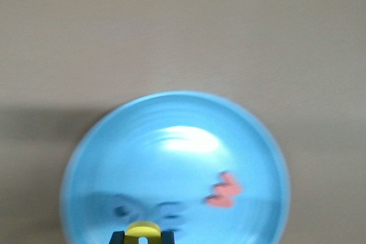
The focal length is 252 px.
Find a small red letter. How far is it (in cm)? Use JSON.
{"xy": [224, 189], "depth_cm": 23.6}
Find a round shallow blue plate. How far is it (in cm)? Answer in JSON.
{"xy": [249, 152], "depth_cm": 22.5}
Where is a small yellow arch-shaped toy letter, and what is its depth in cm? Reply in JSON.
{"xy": [143, 230], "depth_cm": 14.4}
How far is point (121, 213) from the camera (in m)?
0.23
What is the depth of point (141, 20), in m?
0.22
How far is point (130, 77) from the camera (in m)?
0.22
